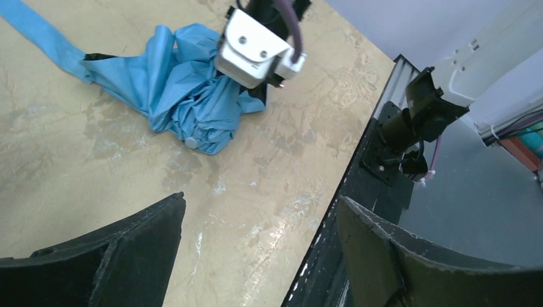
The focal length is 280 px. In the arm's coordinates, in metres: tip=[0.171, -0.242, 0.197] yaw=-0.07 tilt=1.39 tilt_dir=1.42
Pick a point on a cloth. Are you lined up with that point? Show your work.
Cloth: pixel (164, 81)
Going straight down, the gripper lands at: (196, 258)
Offset right in the image ≈ -0.072 m
Offset up in the image ≈ 0.187 m
Image right, in the arm's axes = (cos(yaw), sin(yaw)) = (cos(-0.07), sin(-0.07)) = (0.998, -0.070)
Image up, in the arm's axes = (-sin(yaw), cos(yaw)) = (0.070, 0.998)
Move = offset right × image right + offset up × image up = -0.072 × (0.998, -0.070) + 0.187 × (0.070, 0.998) = (-0.059, 0.192) m
Goal = tip + move = (0.171, -0.242) + (-0.059, 0.192) = (0.112, -0.050) m
Distance to move = √((-0.059)² + 0.192²) = 0.201 m
Lined up (within 0.02 m)? 0.201 ≥ 0.02, so no
